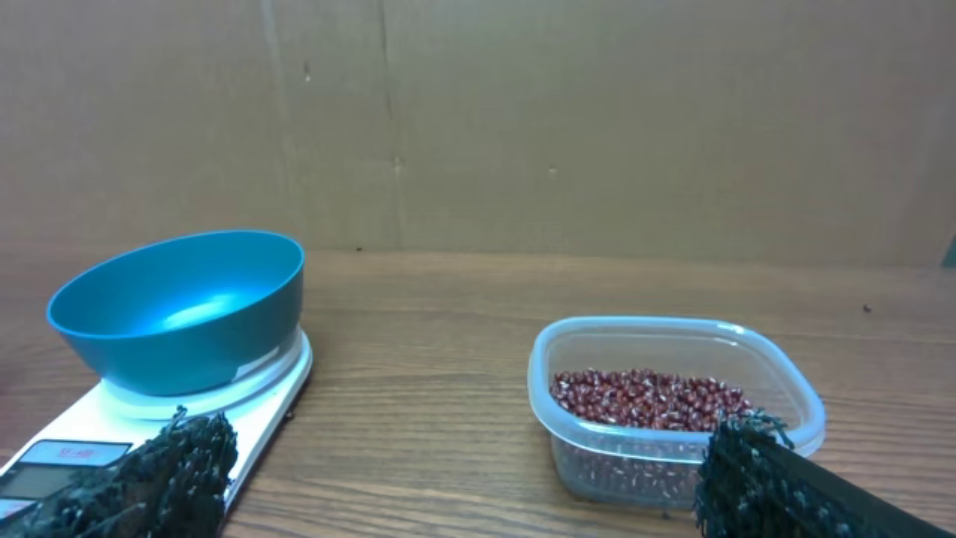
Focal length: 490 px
If the camera swivels sideways, in which direction, left or right, is the container at pixel (x=629, y=465) lost before it is ever centred?
Answer:
Left.
Facing the same way as the lens, would the white scale at pixel (x=117, y=417) be off to your right or left?
Answer:
Left.
If someone blew on the bowl at pixel (x=184, y=307) from the side facing the middle of the photo, which way would it drift in the image, right or left?
Answer:
Left.
If you covered the half of the photo that doesn't show the part of the white scale at pixel (x=117, y=417), which half would stay visible, left or right?
Answer:
Left.
In a left-to-right mirrored copy of this picture, which half holds the bowl at pixel (x=184, y=307): left or right?
Answer:
Right.
